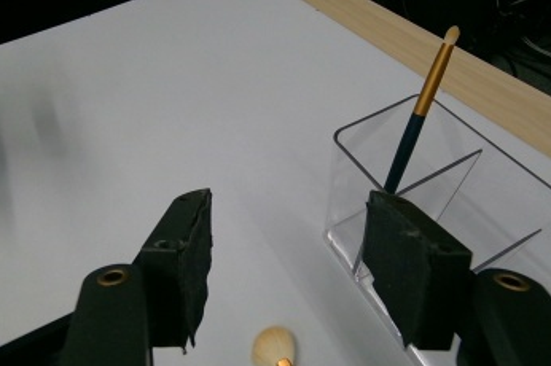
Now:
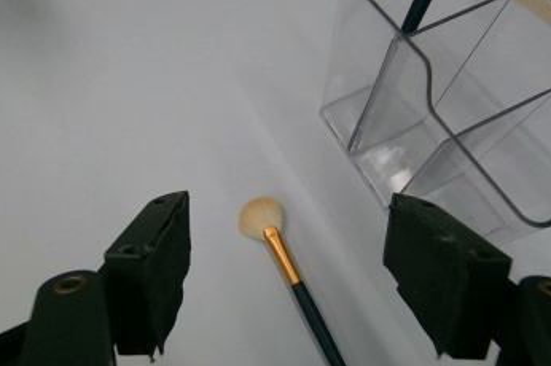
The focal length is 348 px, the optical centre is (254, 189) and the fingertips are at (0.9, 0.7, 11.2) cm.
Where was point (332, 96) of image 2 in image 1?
[334, 218]
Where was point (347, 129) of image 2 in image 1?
[352, 251]
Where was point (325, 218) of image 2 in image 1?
[337, 348]
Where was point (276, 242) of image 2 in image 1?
out of view
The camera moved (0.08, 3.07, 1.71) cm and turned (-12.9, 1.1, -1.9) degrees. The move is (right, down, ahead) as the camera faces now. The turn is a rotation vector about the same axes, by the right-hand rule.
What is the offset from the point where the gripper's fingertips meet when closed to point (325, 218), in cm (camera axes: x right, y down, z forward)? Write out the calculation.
In image 1: (337, 348)
Lens distortion: small
Without the rotation = (337, 348) rotated by (12.9, -1.1, 1.9) degrees = (321, 263)
Disparity in y = 263 - 218 = 45 px
Pixels from centre = 263 - 189 = 74 px
Depth = (focal length * move down - pixels from centre * move ahead) / disparity = (348 * 3.07 - 74 * 1.71) / 45 = (1068.36 - 126.54) / 45 = 941.82 / 45 = 20.9 cm
Right of the camera = (x - centre x) * depth / focal length = (325 - 254) * 20.9 / 348 = 4.3 cm
Down from the camera = (y - centre y) * depth / focal length = (218 - 189) * 20.9 / 348 = 1.7 cm
From the fingertips = (right, down, depth) - fingertips = (4.3, 1.7, 20.9) - (0.9, 0.7, 11.2) = (3.4, 1.0, 9.7) cm
If I closed now, would that point be between the fingertips? no
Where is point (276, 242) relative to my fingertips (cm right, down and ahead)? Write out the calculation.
In image 1: out of view, so can't triangulate
Depth by eye ~ 19.9 cm
Right of the camera = (x - centre x) * depth / focal length = (276 - 254) * 19.9 / 348 = 1.3 cm
Down from the camera = (y - centre y) * depth / focal length = (242 - 189) * 19.9 / 348 = 3.0 cm
From the fingertips = (right, down, depth) - fingertips = (1.3, 3.0, 19.9) - (0.9, 0.7, 11.2) = (0.4, 2.3, 8.7) cm
If I closed now, would that point be between the fingertips? no
